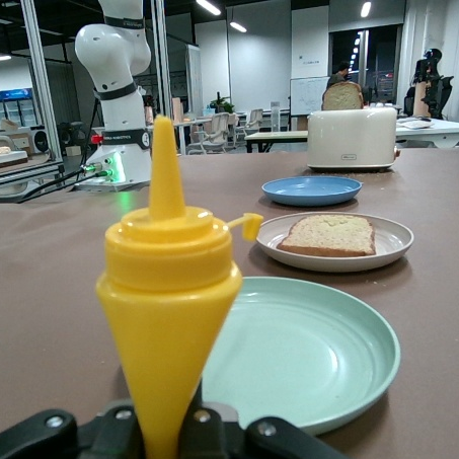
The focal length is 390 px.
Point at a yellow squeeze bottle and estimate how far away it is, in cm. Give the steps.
Position in the image: (169, 283)
Endpoints: (97, 282), (222, 322)
Size in pixels = sqrt((222 - 97)**2 + (322 - 282)**2) = 131 px
Real size ~ 3.5 cm
Depth = focal length * real size / size in pixels = 390 * 3.5 / 131 = 10.4 cm
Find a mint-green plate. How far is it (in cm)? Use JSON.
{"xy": [305, 355], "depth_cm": 29.9}
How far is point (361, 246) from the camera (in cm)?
46.6
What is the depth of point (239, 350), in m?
0.310
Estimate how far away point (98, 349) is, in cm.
33.6
